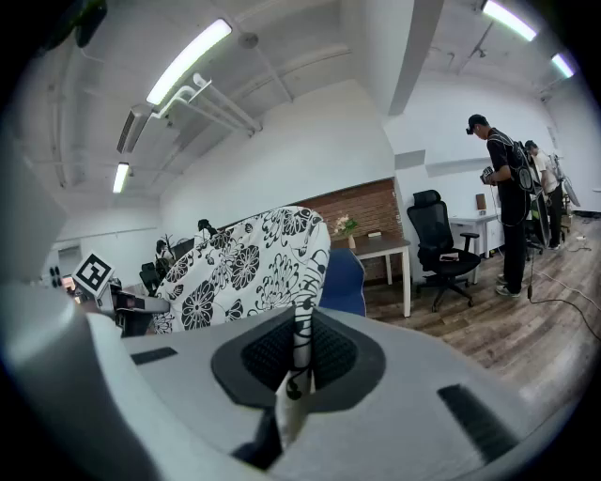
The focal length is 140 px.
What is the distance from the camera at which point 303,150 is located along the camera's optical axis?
1833 millimetres

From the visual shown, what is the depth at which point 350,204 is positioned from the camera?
6.175 ft

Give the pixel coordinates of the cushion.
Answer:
(249, 268)

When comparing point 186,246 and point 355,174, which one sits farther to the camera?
point 186,246

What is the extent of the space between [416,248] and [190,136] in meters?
4.064

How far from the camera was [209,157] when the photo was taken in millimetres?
2361

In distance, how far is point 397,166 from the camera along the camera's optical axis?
4.762ft

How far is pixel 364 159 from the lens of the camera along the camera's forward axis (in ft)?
5.288

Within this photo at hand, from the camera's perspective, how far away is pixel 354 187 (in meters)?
1.817

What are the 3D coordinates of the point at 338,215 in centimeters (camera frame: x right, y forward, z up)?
(51.6, 196.0, 32.8)

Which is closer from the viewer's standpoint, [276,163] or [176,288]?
[176,288]

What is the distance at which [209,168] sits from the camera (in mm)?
2399

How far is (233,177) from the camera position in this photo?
7.381 feet

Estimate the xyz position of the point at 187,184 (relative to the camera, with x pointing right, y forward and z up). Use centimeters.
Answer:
(-271.1, 269.5, 127.9)

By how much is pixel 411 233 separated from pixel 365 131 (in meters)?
1.460

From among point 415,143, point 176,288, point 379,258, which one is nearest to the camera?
point 176,288

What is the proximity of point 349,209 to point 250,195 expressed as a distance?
62.15 inches

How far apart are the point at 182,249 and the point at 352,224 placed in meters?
3.702
